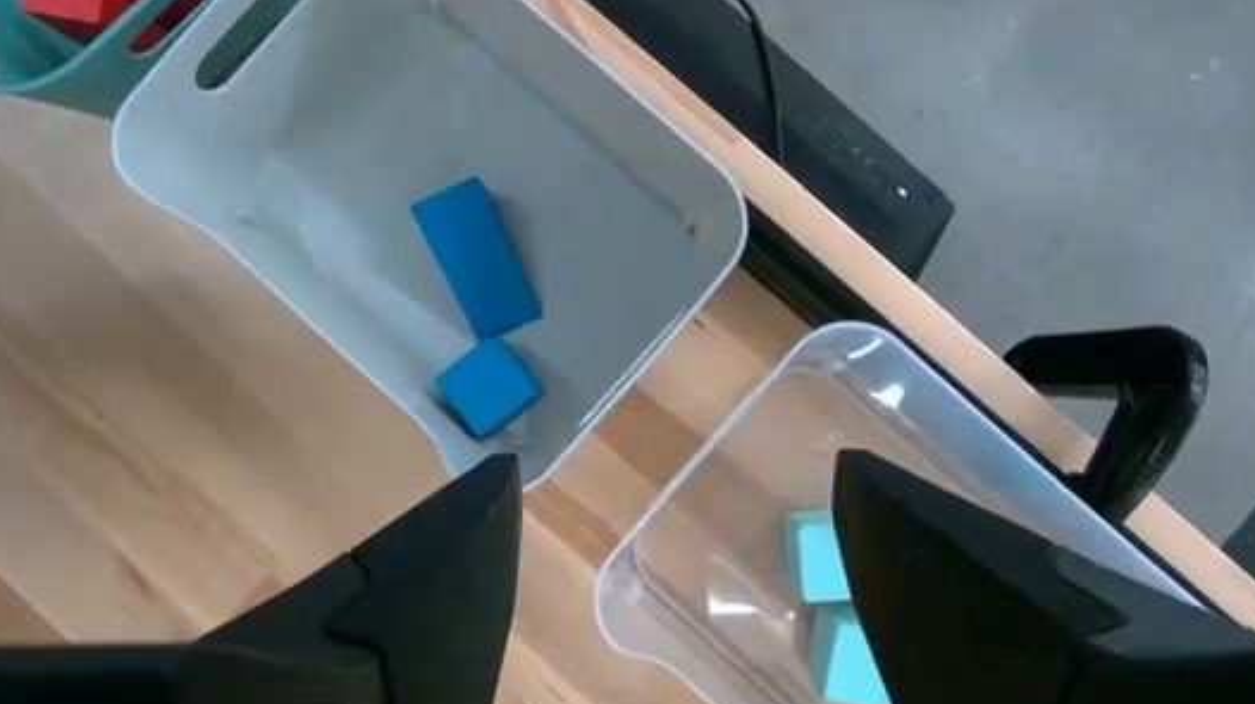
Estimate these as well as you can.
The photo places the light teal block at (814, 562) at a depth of thirty centimetres.
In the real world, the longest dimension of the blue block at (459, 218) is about six centimetres.
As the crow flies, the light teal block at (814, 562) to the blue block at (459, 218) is twenty centimetres.
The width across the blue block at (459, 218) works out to three centimetres.
